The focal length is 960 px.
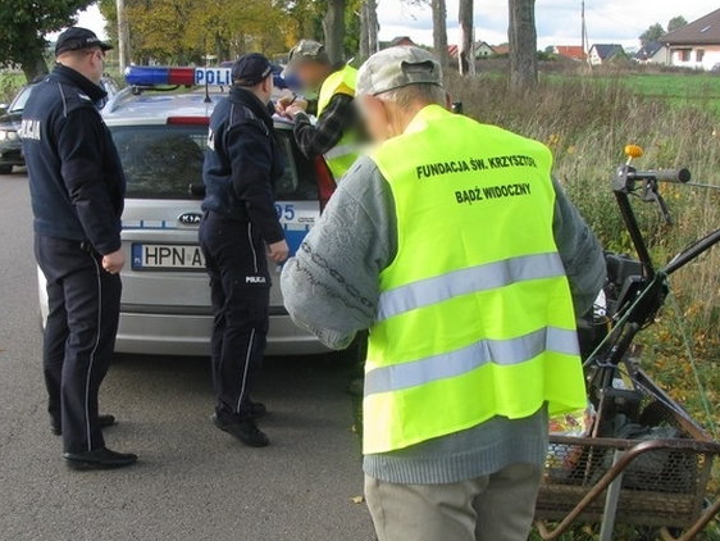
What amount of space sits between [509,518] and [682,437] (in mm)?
1428

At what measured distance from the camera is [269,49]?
55841 mm

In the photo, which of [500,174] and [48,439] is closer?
[500,174]

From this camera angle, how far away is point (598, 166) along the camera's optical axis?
9227mm

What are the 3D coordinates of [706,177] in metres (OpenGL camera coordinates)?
(3.01, 0.80, -8.66)

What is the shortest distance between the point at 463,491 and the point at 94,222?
8.38 feet

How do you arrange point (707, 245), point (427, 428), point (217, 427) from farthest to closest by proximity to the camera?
1. point (217, 427)
2. point (707, 245)
3. point (427, 428)

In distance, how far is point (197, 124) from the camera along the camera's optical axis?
5617 mm

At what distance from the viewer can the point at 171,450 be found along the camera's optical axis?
16.2 ft

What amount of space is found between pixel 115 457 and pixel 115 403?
0.93 m

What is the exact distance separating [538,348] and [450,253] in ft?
1.26

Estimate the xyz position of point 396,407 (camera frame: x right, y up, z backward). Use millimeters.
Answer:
(90, -338, -2371)

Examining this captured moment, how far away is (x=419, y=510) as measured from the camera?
94.0 inches

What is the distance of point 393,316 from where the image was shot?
2385 millimetres

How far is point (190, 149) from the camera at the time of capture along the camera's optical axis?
5567 mm

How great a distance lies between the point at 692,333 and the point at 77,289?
4040mm

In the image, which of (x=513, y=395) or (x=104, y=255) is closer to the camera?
(x=513, y=395)

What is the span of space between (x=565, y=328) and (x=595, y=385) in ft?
5.12

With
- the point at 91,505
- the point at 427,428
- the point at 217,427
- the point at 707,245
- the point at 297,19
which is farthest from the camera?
the point at 297,19

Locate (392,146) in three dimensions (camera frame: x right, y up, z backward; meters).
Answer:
(0.08, 0.30, -2.37)

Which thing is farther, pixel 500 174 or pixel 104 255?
pixel 104 255

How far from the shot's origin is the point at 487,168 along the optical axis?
2.40 m

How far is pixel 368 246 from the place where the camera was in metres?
2.35
